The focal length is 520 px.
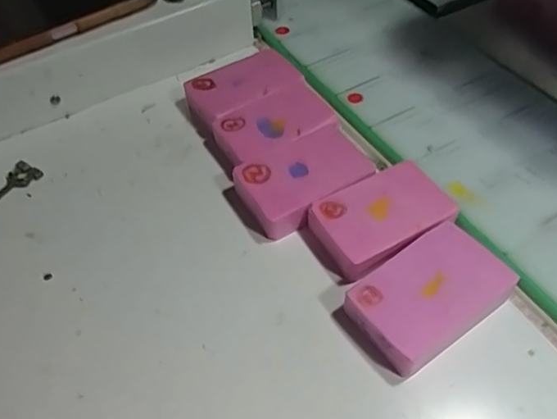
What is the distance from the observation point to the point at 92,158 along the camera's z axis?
0.326 metres

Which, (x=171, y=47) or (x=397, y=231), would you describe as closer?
(x=397, y=231)

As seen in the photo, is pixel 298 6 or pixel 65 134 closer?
pixel 65 134

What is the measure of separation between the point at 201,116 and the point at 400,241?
153mm

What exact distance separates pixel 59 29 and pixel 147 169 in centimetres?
10.7

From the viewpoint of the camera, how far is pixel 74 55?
33.3cm

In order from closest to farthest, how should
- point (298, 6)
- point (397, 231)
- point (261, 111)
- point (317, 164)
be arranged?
point (397, 231)
point (317, 164)
point (261, 111)
point (298, 6)

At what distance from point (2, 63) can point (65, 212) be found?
0.105 meters

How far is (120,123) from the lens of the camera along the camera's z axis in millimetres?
350

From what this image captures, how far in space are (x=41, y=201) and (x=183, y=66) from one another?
14.3cm

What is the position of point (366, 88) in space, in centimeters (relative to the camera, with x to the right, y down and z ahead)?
(6.0, -8.2, 35.3)

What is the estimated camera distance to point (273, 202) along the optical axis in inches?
10.81

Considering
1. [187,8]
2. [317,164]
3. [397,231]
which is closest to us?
[397,231]

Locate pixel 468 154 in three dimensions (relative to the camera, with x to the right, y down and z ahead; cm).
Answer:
(11.3, -3.3, 31.0)

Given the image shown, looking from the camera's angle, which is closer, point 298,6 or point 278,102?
point 278,102

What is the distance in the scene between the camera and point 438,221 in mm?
264

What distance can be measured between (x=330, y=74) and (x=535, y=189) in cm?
15.5

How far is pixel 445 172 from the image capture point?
0.986ft

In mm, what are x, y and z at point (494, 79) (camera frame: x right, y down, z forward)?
(148, -89, 358)

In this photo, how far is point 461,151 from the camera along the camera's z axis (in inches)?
12.27

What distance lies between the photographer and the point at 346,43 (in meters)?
0.383

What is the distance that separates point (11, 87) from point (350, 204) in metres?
0.225

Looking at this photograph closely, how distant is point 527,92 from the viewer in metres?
0.349
